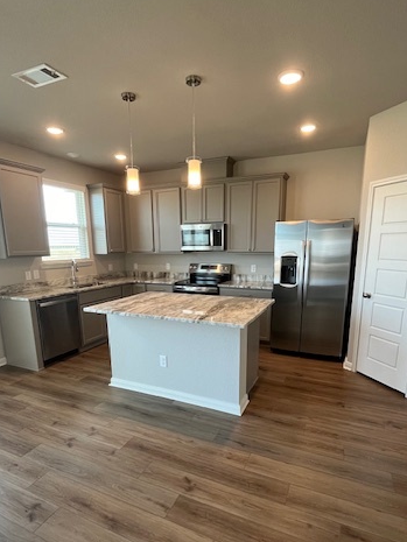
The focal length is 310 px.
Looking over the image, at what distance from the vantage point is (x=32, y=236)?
4.06 m

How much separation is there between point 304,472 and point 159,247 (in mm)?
4270

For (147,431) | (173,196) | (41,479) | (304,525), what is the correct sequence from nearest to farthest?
1. (304,525)
2. (41,479)
3. (147,431)
4. (173,196)

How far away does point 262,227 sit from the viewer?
4.69 metres

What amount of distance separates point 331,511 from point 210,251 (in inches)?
156

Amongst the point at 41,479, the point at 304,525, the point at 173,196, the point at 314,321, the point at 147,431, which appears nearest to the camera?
the point at 304,525

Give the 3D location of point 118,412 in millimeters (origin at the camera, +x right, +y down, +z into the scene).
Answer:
(-795, 1327, 2691)

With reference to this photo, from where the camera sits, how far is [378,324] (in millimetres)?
3284

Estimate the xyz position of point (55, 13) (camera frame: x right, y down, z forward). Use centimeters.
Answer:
(-84, -144, 196)

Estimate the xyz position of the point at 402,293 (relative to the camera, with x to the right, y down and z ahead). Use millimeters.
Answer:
(1984, 242, 3027)

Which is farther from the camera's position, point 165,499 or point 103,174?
point 103,174

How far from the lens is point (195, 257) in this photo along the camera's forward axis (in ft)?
18.2

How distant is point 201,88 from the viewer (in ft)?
9.20

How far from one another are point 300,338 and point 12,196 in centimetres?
407

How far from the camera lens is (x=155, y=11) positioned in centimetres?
194

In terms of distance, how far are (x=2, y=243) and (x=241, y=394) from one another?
10.9 feet

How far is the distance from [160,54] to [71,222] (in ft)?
11.0

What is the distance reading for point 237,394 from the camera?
261cm

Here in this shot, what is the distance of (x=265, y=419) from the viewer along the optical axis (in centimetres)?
255

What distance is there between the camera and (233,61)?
242 centimetres

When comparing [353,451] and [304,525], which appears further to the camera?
[353,451]

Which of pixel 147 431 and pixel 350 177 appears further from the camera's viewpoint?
pixel 350 177

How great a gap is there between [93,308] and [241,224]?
2803 millimetres
